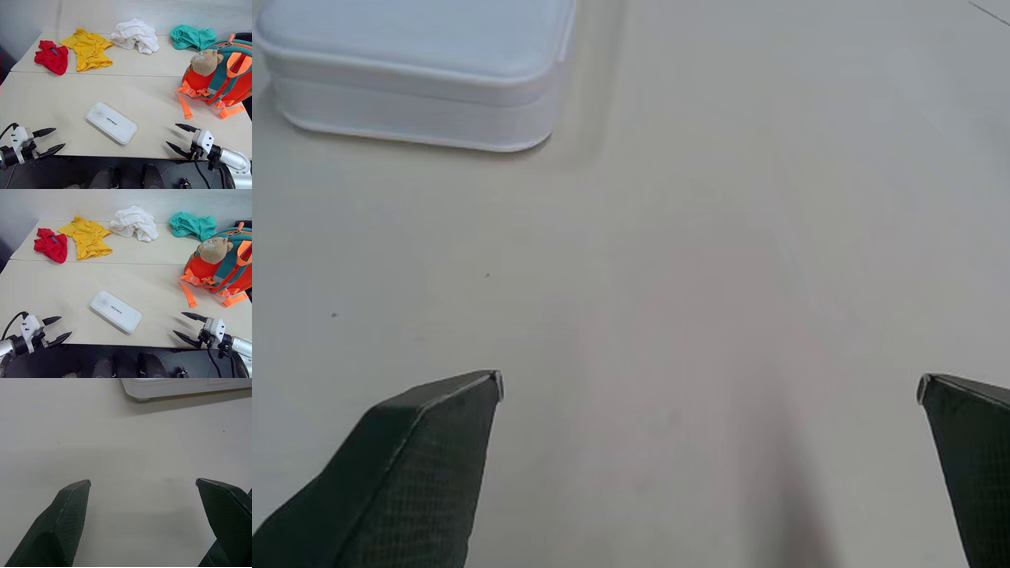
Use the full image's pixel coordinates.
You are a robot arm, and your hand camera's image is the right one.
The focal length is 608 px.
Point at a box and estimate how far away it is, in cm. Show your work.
Location: (423, 69)
Opposite edges: (269, 76), (560, 76)
Apparent size = 560 - 269 = 291 px
True size: about 7.7 cm
Depth = focal length * true size / apparent size = 608 * 7.7 / 291 = 16.1 cm
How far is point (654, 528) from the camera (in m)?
0.126
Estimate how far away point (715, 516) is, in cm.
12.9
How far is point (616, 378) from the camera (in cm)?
14.3
